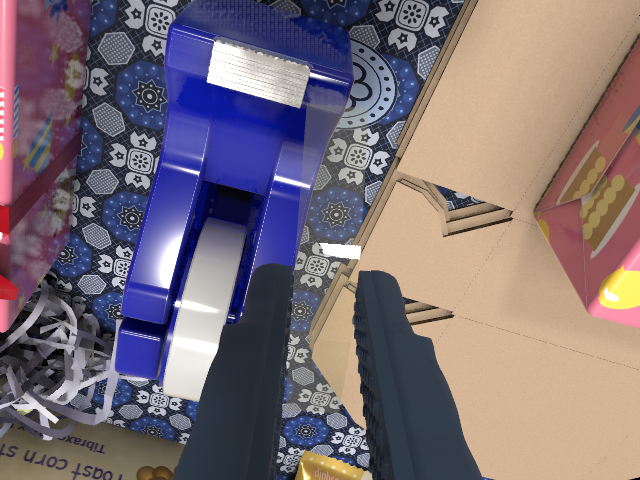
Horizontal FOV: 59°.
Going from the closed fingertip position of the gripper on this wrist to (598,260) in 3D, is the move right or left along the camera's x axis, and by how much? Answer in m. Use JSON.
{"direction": "right", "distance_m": 0.113}

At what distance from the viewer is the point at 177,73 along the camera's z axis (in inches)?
7.91

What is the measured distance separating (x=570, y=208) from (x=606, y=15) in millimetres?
84

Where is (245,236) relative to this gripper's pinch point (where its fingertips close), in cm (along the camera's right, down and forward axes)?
(-3.3, -1.7, 7.8)

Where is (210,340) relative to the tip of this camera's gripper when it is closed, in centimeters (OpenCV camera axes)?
(-4.3, 2.3, 5.2)

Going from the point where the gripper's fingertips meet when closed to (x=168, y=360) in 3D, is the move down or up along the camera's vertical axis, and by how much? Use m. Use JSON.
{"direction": "down", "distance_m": 0.031}

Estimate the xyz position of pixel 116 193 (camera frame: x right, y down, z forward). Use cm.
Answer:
(-10.9, -2.5, 30.5)

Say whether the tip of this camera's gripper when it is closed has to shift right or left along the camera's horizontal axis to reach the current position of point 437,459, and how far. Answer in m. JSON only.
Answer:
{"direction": "right", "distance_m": 0.018}

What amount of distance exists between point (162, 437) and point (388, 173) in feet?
0.87

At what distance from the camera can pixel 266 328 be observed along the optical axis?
0.415 feet

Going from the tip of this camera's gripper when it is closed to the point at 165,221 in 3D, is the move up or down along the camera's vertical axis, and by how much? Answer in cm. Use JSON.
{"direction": "up", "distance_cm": 2.3}

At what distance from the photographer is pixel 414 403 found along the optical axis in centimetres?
10.4

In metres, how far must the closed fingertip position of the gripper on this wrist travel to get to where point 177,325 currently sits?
0.08

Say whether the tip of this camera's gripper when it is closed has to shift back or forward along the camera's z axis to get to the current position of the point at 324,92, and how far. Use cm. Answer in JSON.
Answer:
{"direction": "forward", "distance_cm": 3.5}

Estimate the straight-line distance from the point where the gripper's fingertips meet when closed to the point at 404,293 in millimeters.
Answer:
169

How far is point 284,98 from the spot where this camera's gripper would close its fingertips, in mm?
75

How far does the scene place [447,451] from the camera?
0.09 metres

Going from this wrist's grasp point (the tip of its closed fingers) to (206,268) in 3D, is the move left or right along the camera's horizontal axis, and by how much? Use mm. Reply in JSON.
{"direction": "left", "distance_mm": 46}

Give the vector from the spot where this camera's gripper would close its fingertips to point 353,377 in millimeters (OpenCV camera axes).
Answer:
(21, 73, 201)

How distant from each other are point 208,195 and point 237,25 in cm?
9.6
